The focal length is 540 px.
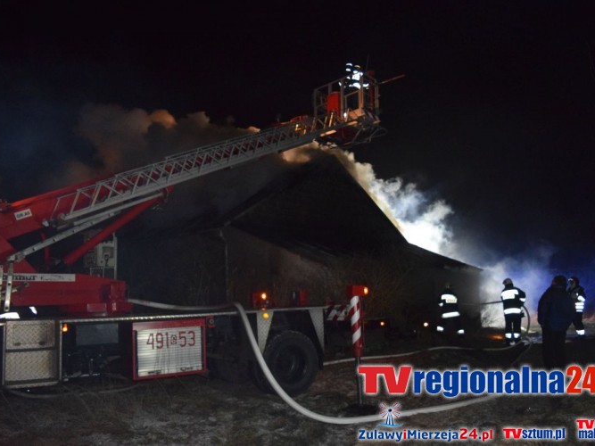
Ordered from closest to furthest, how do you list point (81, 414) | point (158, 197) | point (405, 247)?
point (81, 414), point (158, 197), point (405, 247)

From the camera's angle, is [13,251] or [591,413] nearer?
[591,413]

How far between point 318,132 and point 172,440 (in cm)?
1104

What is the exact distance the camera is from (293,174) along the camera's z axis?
22.3m

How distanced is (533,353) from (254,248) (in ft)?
30.8

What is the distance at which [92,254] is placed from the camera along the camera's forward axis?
31.0ft

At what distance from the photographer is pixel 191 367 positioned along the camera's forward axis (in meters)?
8.01

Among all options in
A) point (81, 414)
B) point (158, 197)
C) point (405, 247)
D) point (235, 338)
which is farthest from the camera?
point (405, 247)

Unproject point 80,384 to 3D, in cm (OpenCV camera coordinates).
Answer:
(-346, 257, 858)

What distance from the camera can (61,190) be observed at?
9.42m

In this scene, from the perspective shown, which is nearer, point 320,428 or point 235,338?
point 320,428

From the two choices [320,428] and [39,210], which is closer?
[320,428]

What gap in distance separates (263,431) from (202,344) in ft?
6.39

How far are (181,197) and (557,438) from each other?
1814 centimetres

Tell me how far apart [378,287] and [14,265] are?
33.1 feet

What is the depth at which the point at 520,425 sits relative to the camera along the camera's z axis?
20.3 feet

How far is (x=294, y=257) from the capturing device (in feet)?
57.0

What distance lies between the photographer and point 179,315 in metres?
7.93

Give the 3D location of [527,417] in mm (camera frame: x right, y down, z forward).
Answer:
(2813, 2371, 6530)

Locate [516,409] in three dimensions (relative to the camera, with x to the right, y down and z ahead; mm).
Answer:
(2808, 2401, 6866)

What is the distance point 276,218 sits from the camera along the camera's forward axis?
65.1 ft

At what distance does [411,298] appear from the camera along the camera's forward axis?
18.3 meters

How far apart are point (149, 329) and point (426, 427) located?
4033mm
